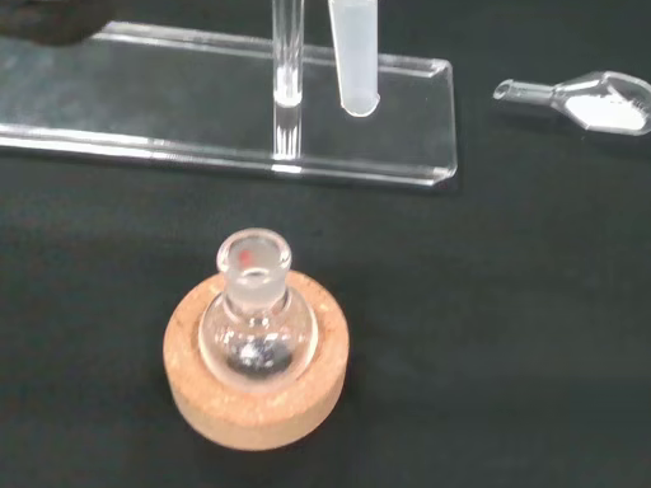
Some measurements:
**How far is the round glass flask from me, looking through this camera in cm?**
31.4 centimeters

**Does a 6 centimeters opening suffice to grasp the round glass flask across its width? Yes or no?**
yes

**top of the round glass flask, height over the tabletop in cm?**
8.9 centimeters

